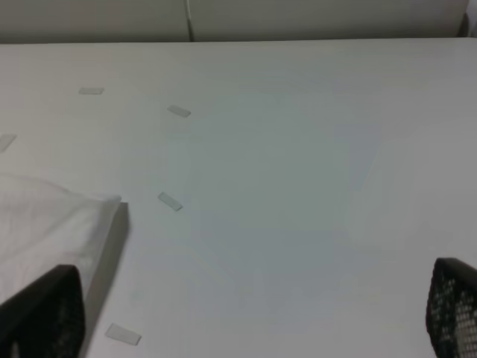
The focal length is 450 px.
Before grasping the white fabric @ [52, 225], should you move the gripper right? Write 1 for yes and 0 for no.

0

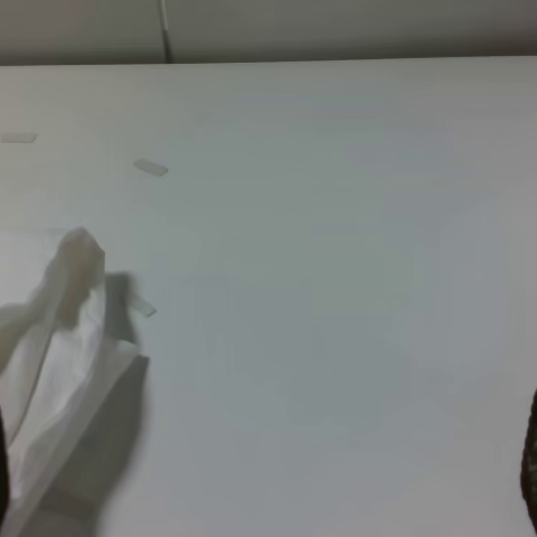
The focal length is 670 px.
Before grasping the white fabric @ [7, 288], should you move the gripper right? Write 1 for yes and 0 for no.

0

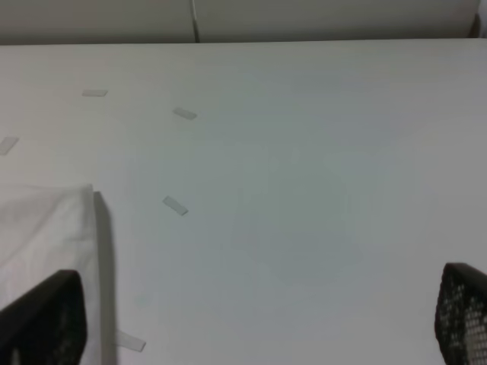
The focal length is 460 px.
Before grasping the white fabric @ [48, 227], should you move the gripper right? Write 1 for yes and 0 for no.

0

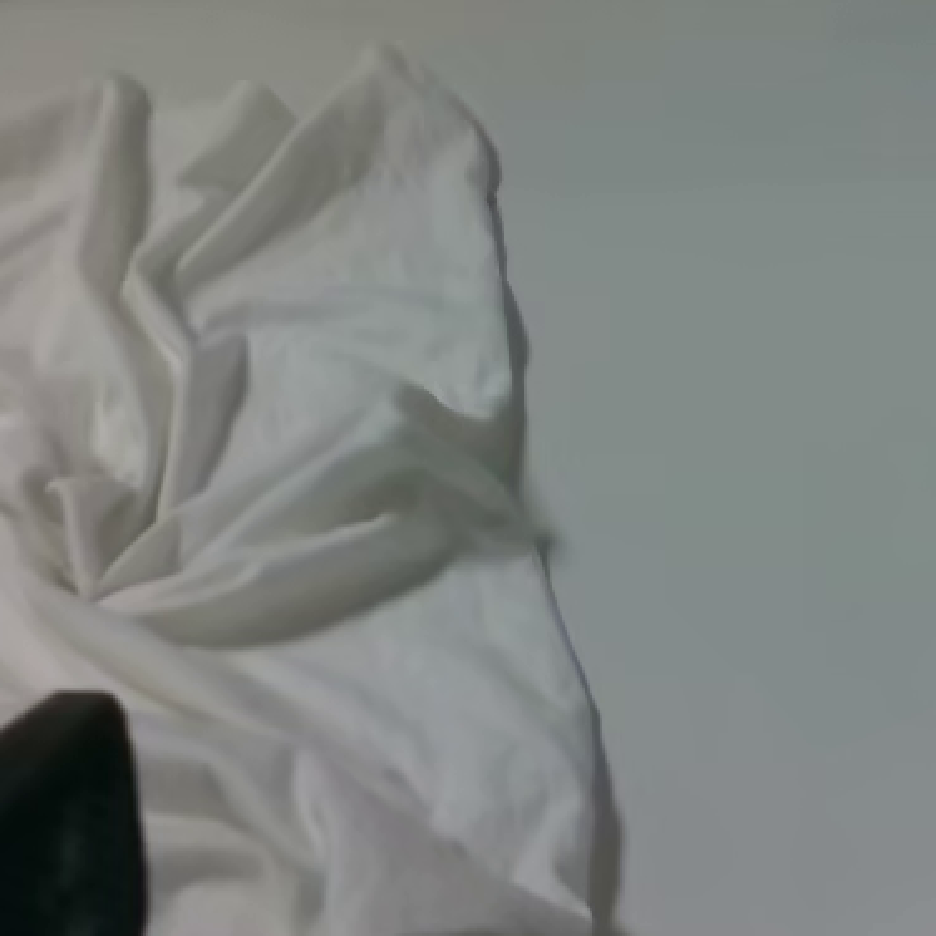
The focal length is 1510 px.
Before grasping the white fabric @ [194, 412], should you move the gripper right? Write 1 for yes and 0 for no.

0

